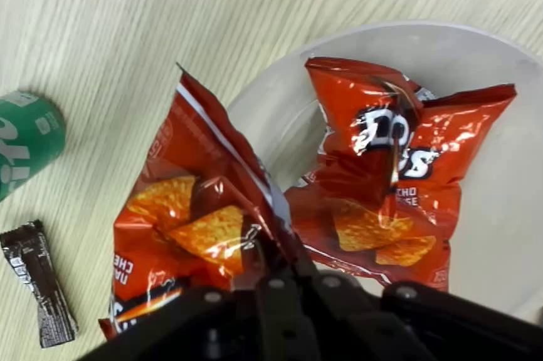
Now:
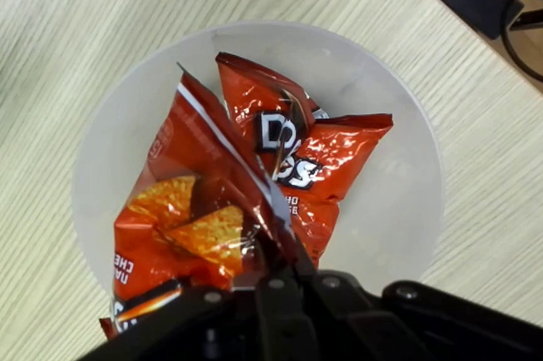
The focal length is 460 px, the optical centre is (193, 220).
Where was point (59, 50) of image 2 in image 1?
[139, 87]
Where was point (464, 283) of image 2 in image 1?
out of view
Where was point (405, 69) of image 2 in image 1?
[512, 23]
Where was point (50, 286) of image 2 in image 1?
hidden
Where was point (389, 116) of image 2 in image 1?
[510, 85]
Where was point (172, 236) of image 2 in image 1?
moved
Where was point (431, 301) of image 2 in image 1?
on the gripper
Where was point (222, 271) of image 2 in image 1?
moved
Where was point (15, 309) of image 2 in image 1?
hidden
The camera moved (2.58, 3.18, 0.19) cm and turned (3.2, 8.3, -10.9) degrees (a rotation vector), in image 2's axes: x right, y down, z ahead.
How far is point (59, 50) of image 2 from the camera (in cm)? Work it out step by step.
Same point in image 1: (139, 87)
Lens distortion: small
With the camera's turn undone = (139, 87) rotated by (-3.2, -8.3, 10.9) degrees = (96, 97)
Shift in y = 97 - 50 = 47 px
Pixels from centre = 97 - 220 = -123 px
Depth = (focal length * move down - pixels from centre * move ahead) / shift = (460 * 3.18 - (-123) * 0.19) / 47 = (1462.8 - (-23.37)) / 47 = 1486.17 / 47 = 31.6 cm
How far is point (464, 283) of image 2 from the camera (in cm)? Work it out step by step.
Same point in image 1: out of view, so can't triangulate
Depth ≈ 34.6 cm
